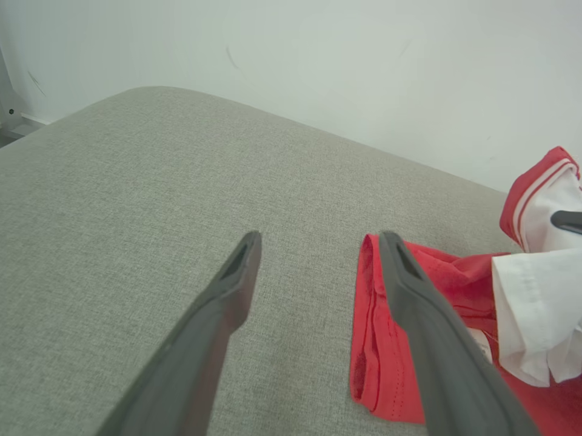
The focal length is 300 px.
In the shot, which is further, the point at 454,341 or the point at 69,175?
the point at 69,175

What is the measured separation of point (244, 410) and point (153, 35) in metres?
0.643

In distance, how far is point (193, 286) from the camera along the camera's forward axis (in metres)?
0.198

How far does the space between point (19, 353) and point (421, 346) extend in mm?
194

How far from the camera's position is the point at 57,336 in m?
0.165

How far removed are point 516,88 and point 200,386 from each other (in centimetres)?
65.1

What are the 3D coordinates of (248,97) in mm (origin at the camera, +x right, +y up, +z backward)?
(-85, 241, -588)

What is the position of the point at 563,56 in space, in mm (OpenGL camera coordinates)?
(460, 275, -437)

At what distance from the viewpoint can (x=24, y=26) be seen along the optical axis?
594 millimetres

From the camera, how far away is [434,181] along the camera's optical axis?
38.0 cm

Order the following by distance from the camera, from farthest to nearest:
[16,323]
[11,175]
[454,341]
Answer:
[11,175], [16,323], [454,341]

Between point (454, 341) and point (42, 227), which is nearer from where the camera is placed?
point (454, 341)

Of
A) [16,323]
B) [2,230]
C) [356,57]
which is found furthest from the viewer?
[356,57]

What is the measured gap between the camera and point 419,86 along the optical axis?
20.23 inches

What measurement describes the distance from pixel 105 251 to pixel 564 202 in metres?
0.287

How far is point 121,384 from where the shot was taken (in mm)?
158

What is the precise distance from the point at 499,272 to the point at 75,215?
0.923 ft

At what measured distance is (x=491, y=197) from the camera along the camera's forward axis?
1.288 feet

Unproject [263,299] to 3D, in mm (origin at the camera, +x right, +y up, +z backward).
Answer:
(-19, -54, -200)

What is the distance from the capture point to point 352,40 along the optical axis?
49.4cm

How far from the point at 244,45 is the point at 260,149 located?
31.7cm

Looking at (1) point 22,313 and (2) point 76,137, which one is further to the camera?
(2) point 76,137

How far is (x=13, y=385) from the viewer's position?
14.6 cm
